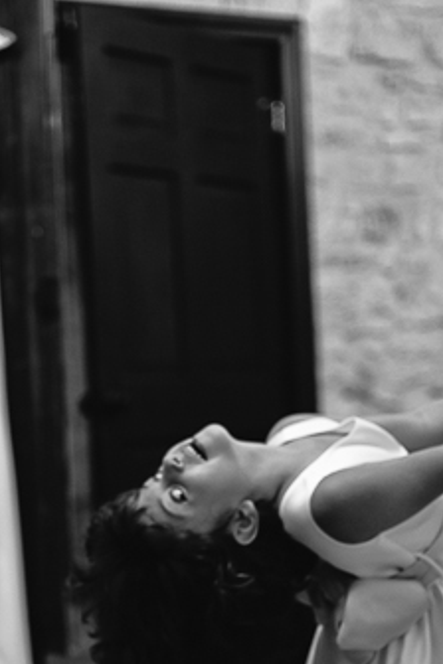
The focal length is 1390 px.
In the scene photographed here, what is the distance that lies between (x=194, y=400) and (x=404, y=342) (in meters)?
1.17

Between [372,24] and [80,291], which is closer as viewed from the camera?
[80,291]

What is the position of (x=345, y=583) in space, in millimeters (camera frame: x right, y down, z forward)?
(171, 348, 1915)

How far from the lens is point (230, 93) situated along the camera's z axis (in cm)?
486

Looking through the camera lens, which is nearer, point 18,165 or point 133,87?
point 18,165

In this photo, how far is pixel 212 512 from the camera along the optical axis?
6.23 ft

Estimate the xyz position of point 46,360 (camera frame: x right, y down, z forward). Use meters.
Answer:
(-0.46, 0.07, 3.64)

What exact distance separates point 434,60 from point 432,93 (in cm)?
13

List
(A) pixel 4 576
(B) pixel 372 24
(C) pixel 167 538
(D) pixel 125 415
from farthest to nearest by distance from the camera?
(B) pixel 372 24, (D) pixel 125 415, (A) pixel 4 576, (C) pixel 167 538

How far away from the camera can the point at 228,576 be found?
6.21 feet

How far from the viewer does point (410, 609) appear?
73.2 inches

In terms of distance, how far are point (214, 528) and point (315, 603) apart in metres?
0.21

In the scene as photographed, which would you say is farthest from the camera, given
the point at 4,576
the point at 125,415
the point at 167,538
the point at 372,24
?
the point at 372,24

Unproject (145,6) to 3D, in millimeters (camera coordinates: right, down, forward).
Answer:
(-266, -1114, 4894)

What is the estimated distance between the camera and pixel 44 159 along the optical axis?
362 centimetres

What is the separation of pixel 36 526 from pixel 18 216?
822mm

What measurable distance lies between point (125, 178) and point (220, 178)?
41 centimetres

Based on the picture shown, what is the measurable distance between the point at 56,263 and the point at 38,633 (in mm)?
986

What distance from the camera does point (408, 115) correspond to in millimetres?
5518

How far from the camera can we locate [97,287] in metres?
4.45

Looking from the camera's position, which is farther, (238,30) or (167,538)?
(238,30)

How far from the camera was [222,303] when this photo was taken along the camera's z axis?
4765mm

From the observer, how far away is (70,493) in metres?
3.64
